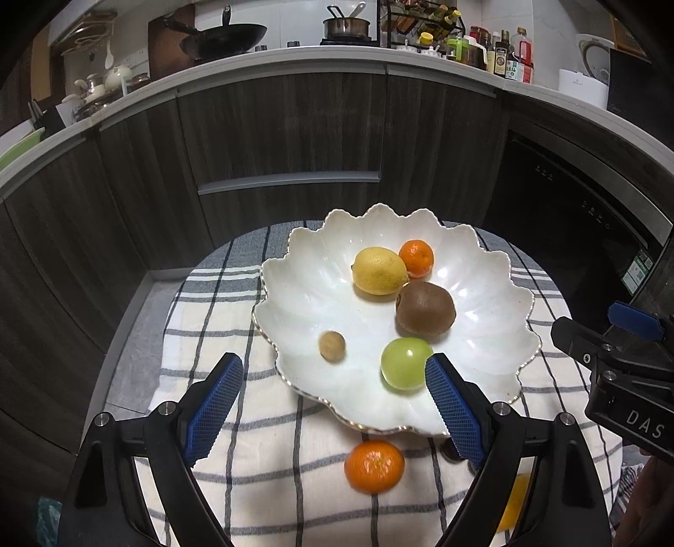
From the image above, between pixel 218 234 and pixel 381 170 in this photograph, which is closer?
pixel 381 170

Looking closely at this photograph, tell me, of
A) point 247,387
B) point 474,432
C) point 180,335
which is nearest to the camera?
point 474,432

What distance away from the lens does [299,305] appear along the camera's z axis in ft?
0.899

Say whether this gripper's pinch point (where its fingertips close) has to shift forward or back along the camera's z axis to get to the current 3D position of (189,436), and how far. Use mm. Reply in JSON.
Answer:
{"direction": "back", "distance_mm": 72}

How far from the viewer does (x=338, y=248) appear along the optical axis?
12.80 inches

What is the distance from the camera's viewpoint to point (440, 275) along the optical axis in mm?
324

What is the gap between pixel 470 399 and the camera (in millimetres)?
74

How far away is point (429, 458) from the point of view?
0.181 meters

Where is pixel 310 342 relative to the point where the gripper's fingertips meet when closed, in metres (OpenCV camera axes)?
(-0.024, 0.022, 0.124)

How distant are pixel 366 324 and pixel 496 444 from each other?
0.230m

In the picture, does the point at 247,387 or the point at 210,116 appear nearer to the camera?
the point at 247,387

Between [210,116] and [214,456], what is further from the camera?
[210,116]

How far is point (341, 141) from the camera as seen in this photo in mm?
663

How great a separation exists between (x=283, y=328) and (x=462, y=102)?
788mm

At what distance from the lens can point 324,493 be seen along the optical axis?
16.3 centimetres

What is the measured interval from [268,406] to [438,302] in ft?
0.624

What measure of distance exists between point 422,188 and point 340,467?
31.85 inches

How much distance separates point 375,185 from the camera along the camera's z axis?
2.516 ft

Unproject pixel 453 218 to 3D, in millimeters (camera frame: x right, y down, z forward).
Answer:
(434, -248, 854)

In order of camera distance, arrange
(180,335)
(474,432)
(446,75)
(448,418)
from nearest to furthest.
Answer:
(474,432) → (448,418) → (180,335) → (446,75)

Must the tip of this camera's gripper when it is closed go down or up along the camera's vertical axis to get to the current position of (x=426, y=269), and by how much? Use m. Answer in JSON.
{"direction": "up", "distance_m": 0.055}

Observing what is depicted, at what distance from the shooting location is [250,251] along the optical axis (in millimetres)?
384

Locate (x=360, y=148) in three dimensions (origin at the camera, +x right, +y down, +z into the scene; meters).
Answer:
(0.076, -0.402, 0.681)

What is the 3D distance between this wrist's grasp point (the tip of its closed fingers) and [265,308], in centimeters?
11.5

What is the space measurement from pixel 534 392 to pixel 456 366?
112mm

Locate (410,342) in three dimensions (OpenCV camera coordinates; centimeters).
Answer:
(6.3, 4.8, 20.8)

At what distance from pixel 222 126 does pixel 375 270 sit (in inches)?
25.85
